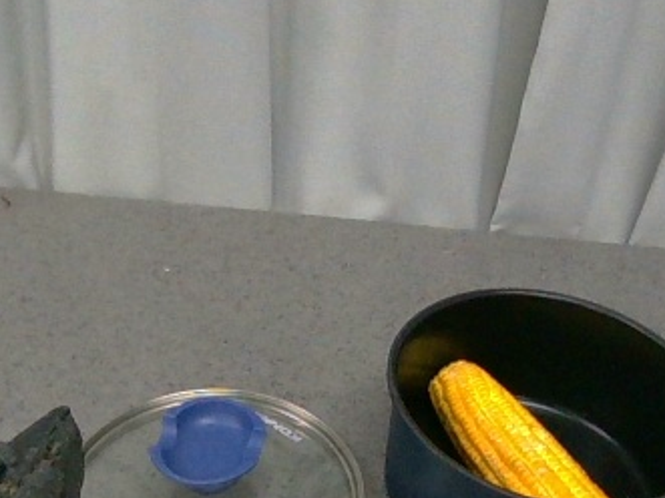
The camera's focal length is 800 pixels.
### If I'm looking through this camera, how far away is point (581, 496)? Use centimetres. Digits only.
37.3

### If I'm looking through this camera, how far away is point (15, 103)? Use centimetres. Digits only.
71.5

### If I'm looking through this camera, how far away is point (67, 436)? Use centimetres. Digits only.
9.1

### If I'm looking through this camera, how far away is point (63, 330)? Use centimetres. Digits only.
56.7

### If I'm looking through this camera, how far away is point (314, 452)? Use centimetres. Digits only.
47.1

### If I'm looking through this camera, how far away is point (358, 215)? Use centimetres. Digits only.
73.3

